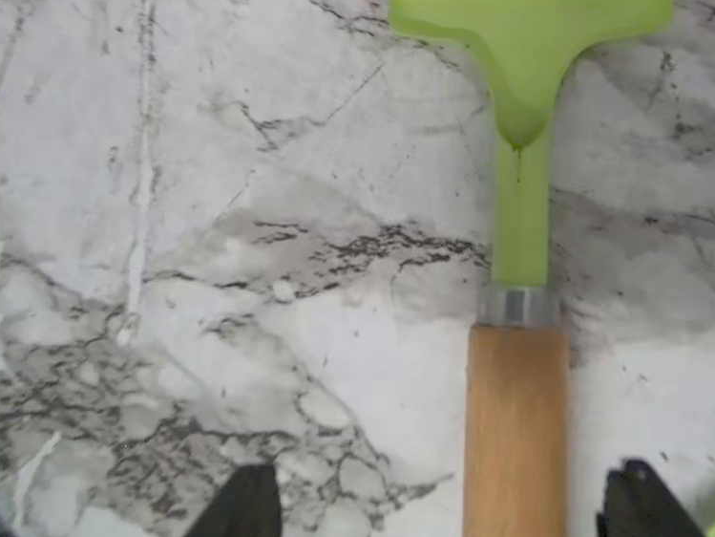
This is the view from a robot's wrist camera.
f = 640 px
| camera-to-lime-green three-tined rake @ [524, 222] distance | 0.145 metres |
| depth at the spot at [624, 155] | 0.154 metres |
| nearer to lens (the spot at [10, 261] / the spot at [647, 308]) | the spot at [647, 308] |
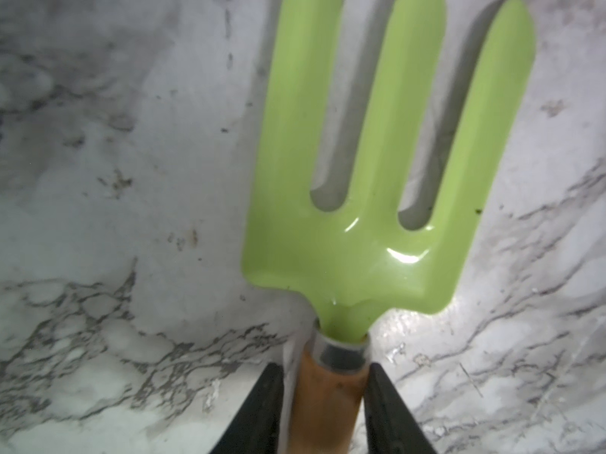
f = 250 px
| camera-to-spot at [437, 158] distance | 0.075 metres |
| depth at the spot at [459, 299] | 0.087 metres |
